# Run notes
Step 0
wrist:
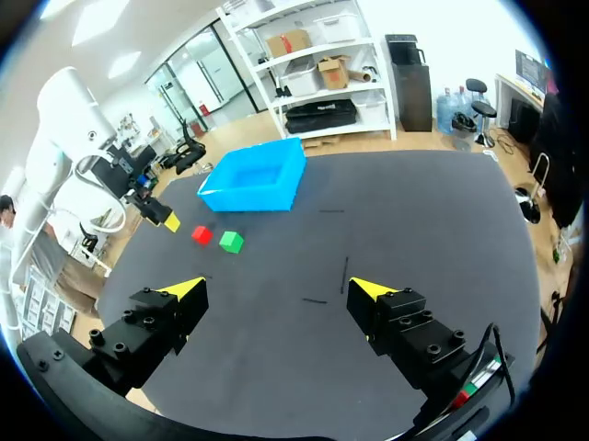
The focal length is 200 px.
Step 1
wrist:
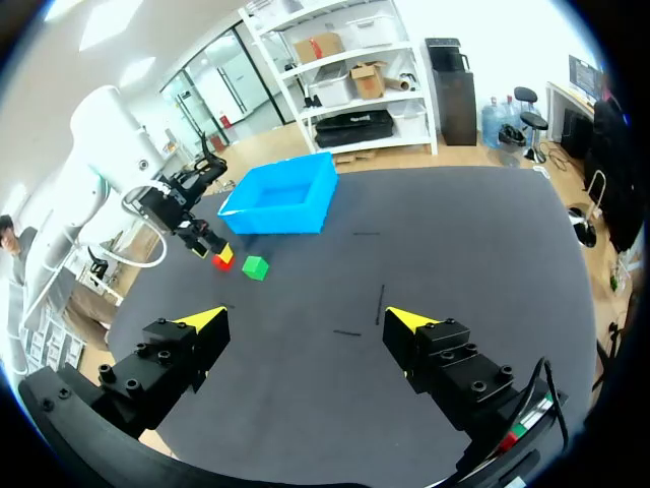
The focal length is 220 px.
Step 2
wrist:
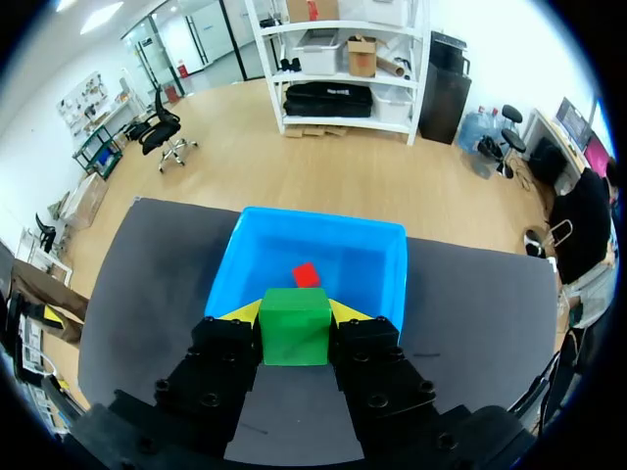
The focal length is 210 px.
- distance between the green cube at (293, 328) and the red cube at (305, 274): 18.1 centimeters.
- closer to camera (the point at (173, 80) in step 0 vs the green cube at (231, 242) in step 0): The green cube at (231, 242) in step 0.
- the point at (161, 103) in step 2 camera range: 130.1 centimeters.
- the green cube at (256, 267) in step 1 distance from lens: 35.2 centimeters.
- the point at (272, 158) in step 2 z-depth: 156.5 centimeters.
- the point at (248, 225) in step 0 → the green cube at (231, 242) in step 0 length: 6.4 centimeters.
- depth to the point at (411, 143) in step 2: 142.9 centimeters.
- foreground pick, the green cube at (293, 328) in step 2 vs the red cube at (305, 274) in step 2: The green cube.
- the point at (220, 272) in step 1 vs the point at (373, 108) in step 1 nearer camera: The point at (220, 272) in step 1.
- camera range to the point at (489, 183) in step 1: 30.1 centimeters.
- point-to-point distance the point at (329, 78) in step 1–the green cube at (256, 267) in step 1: 156.1 centimeters.
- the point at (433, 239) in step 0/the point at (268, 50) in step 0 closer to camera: The point at (433, 239) in step 0.
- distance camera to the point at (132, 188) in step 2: 176.3 centimeters.
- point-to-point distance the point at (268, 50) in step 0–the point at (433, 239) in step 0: 189.5 centimeters.
